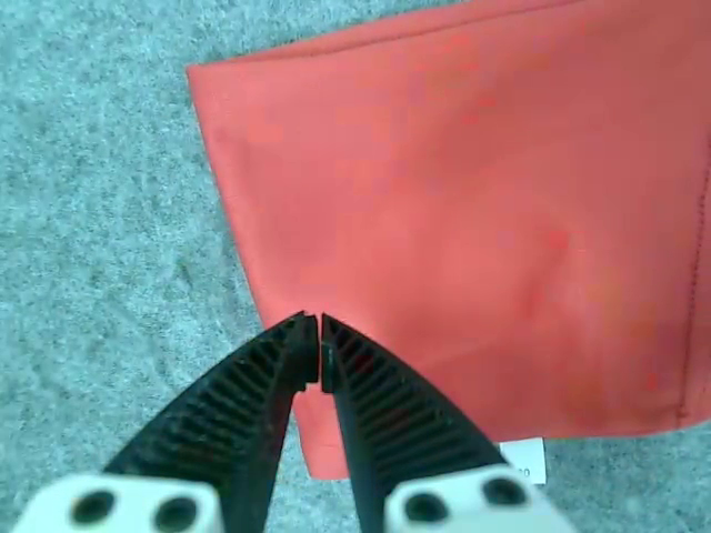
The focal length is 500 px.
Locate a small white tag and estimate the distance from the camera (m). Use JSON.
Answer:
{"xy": [522, 458], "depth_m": 0.200}

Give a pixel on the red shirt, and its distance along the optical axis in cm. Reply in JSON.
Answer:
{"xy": [467, 222], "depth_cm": 17.3}

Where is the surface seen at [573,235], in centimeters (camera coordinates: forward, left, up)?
(17.2, -7.6, 0.8)

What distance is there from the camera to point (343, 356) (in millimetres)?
116

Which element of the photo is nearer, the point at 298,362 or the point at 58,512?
the point at 58,512

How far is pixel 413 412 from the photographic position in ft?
0.32

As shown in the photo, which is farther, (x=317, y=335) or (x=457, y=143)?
(x=457, y=143)

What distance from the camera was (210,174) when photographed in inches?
7.06

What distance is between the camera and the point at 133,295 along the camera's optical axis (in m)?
0.19

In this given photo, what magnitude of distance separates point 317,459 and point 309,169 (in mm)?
110

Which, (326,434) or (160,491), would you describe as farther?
(326,434)

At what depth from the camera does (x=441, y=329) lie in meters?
0.18

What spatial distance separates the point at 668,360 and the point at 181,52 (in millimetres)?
197

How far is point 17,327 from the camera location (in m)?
0.20

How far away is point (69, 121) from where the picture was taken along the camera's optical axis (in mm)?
177

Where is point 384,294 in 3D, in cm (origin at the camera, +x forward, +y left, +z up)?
(18.1, -1.3, -1.3)

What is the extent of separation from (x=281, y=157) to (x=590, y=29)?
104 millimetres

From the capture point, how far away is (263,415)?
0.10 m

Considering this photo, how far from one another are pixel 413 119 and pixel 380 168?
1.9cm
